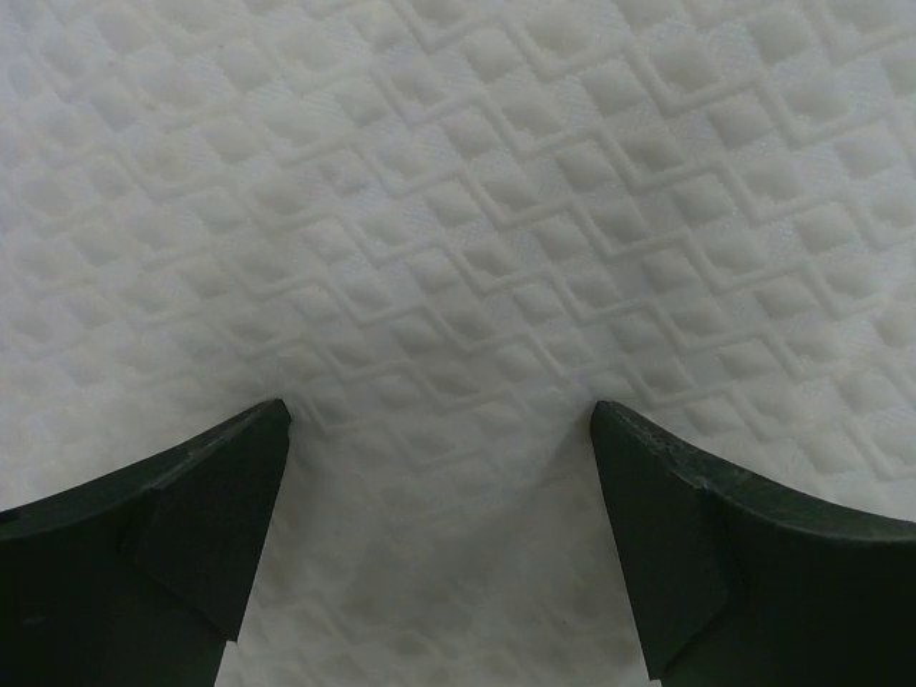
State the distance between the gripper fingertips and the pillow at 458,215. Looks like 2.0 inches.
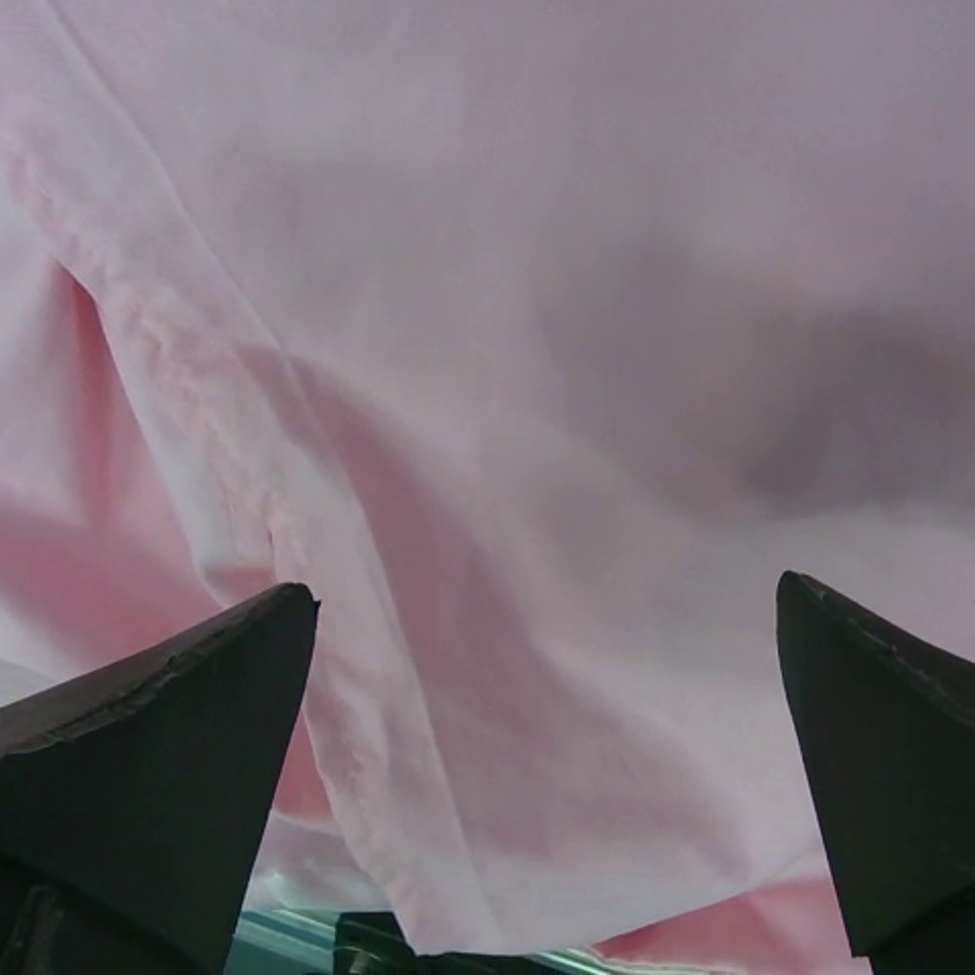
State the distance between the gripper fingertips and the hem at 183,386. Looks like 4.0 inches.
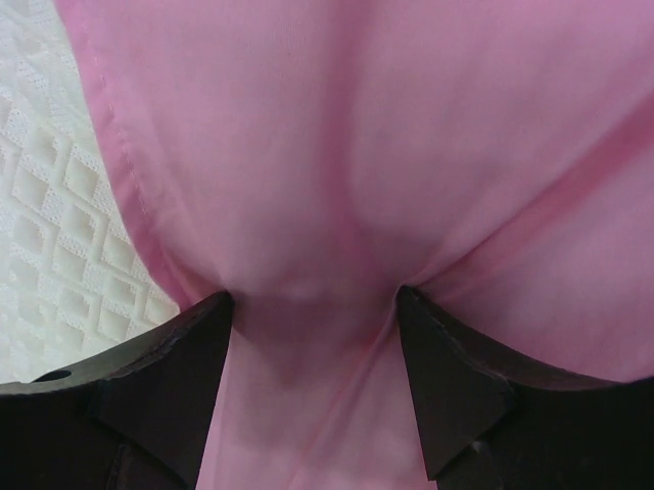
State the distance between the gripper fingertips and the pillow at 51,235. Looks like 3.9 inches.
